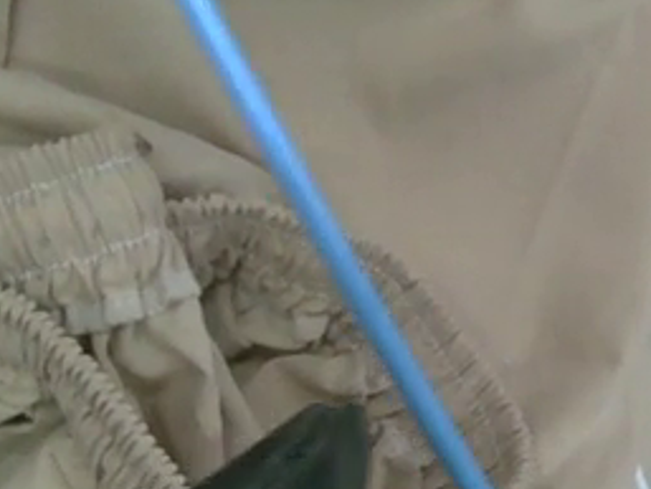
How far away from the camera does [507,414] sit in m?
0.296

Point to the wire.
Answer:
[264,133]

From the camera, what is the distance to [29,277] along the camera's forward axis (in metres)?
0.262

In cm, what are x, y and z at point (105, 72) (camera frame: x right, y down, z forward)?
(-5.8, -4.8, 32.6)

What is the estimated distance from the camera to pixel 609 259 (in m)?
0.363

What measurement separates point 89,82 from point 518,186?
13.9 centimetres

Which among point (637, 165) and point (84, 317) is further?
point (637, 165)

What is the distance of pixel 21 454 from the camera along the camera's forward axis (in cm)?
27.5

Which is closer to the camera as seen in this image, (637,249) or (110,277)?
(110,277)

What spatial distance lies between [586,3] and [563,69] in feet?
0.076

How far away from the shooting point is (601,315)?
1.193ft

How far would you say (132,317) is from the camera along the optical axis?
10.45 inches

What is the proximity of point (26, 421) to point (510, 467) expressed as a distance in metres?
0.117

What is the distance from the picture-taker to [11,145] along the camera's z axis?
0.342 metres

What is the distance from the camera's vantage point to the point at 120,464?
23.7 centimetres

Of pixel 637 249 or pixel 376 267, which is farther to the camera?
pixel 637 249

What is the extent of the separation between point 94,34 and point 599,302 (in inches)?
6.98

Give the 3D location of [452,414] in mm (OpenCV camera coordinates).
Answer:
(36, 48, 306)
